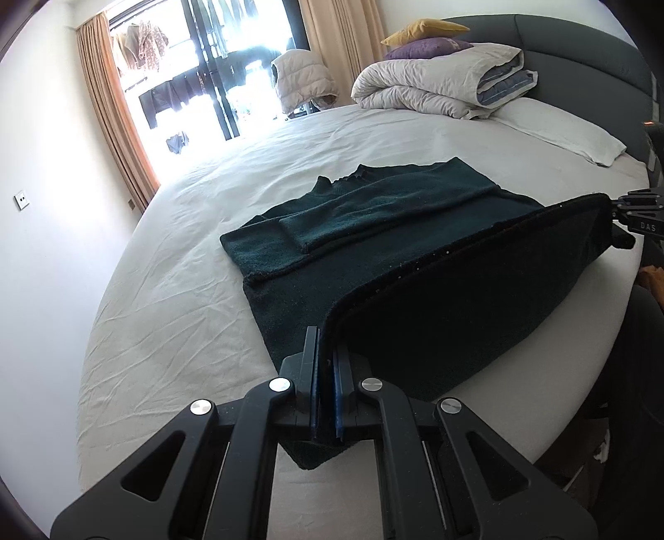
[INFO] depth reading for pixel (208, 239): 44 cm
[INFO] spatial distance pixel (254, 79) to pixel (208, 239): 348 cm
[INFO] pixel (280, 241) range from camera: 37 cm
[INFO] depth at pixel (162, 155): 285 cm
[INFO] pixel (185, 110) depth from viewpoint: 274 cm
[INFO] measured distance pixel (175, 270) to pixel (162, 155): 357 cm
[INFO] pixel (254, 79) depth (from camera): 273 cm
[INFO] pixel (175, 270) depth: 39 cm
